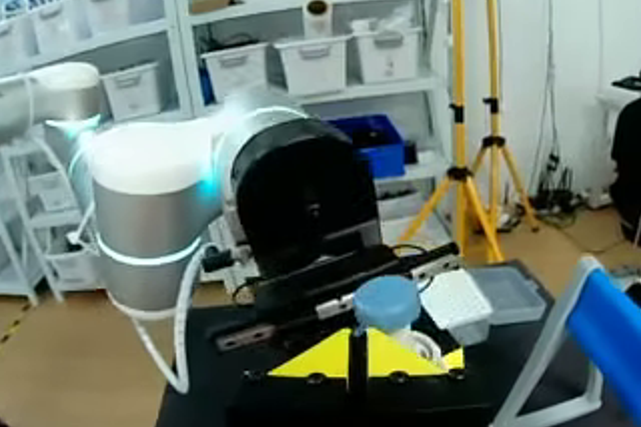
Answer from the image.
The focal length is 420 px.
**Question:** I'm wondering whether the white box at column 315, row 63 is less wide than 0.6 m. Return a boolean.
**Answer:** true

